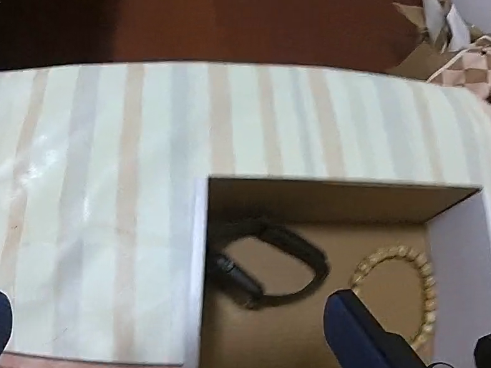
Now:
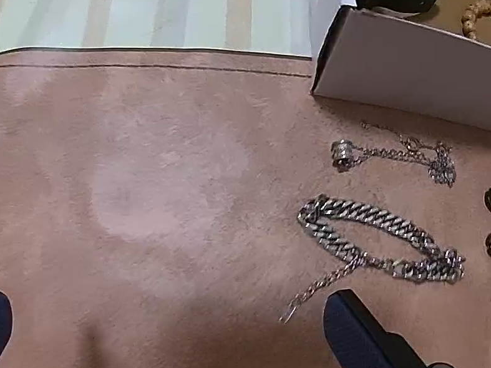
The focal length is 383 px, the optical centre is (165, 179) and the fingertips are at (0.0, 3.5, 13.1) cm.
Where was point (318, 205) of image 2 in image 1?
out of view
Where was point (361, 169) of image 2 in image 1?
out of view
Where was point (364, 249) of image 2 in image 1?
out of view
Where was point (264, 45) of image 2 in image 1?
[145, 353]
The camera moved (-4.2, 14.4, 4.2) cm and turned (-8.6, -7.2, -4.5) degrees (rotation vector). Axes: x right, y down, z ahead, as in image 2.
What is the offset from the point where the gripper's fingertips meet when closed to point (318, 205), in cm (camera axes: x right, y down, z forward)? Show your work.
Match in image 1: out of view, so can't triangulate
Estimated depth ~ 16.0 cm
Right of the camera ~ 6.8 cm
Down from the camera ~ 1.2 cm
From the fingertips = (right, down, depth) - fingertips = (6.8, 1.2, 16.0) - (0.0, 3.5, 13.1) = (6.8, -2.3, 2.9) cm
Between the fingers? no
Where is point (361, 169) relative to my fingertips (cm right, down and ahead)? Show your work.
Match in image 1: out of view, so can't triangulate
Estimated depth ~ 16.4 cm
Right of the camera ~ 9.3 cm
Down from the camera ~ -0.4 cm
From the fingertips = (right, down, depth) - fingertips = (9.3, -0.4, 16.4) - (0.0, 3.5, 13.1) = (9.3, -3.9, 3.3) cm
Between the fingers? no
